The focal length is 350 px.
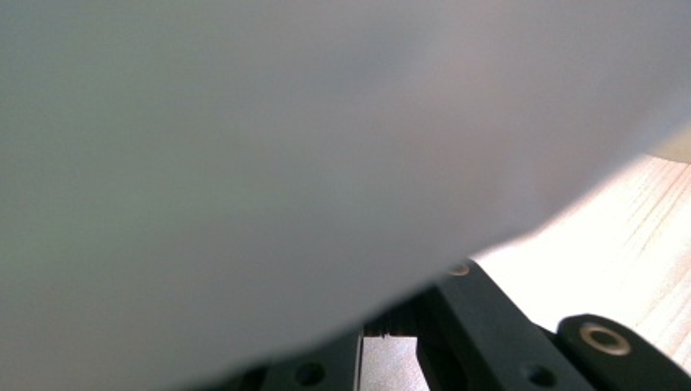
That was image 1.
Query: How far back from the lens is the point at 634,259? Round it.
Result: The depth is 14 cm.
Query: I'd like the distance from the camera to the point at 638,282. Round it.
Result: 13 cm or so.
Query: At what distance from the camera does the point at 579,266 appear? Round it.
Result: 13 cm, roughly.
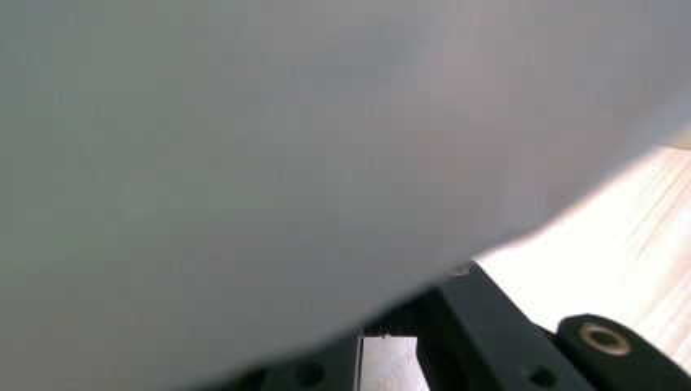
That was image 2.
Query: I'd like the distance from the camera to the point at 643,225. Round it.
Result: Approximately 15 cm.
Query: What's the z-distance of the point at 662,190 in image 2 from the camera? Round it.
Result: 17 cm from the camera.
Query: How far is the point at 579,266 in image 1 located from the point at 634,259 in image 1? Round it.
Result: About 3 cm apart.
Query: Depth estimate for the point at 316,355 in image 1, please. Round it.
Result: Depth: 6 cm.
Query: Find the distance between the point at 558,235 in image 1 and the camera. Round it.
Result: Roughly 14 cm from the viewpoint.
